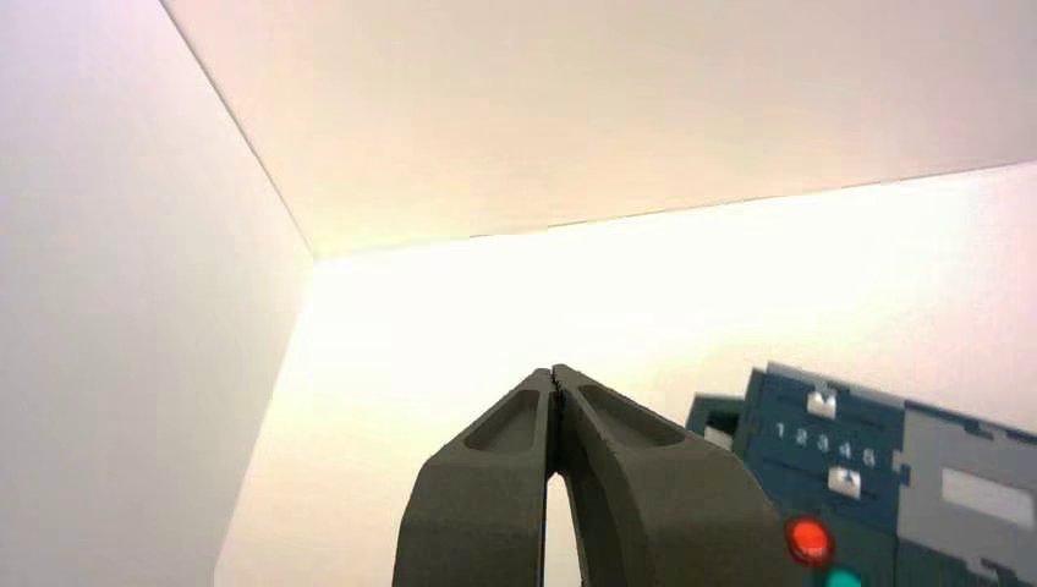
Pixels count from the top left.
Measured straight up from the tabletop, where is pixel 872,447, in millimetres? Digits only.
90
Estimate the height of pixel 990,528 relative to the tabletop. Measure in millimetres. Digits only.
90
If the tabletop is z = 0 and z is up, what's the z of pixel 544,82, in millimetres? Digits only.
205
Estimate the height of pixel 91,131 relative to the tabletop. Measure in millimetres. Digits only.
319
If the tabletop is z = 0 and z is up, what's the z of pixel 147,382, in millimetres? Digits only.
159
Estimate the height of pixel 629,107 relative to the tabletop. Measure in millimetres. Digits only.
160
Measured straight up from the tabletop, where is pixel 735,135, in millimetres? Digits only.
101
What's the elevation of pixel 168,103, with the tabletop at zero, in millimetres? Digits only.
289
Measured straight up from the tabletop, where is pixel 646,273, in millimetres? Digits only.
0
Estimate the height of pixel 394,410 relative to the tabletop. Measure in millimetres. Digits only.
0
